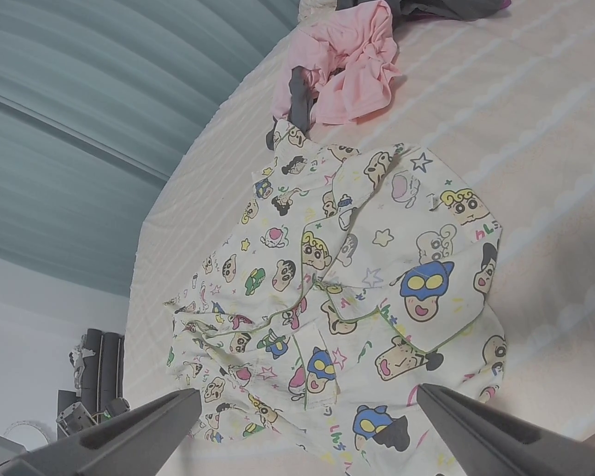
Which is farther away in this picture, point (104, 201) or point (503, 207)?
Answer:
Point (104, 201).
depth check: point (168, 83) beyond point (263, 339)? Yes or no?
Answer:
Yes.
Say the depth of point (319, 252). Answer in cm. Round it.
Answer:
Approx. 29 cm.
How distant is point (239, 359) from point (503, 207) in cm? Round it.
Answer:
Approx. 38 cm.
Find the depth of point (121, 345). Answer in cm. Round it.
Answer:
Approx. 190 cm.
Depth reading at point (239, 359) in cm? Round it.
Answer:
Approx. 33 cm.
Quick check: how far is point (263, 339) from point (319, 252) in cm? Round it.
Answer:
Approx. 15 cm.
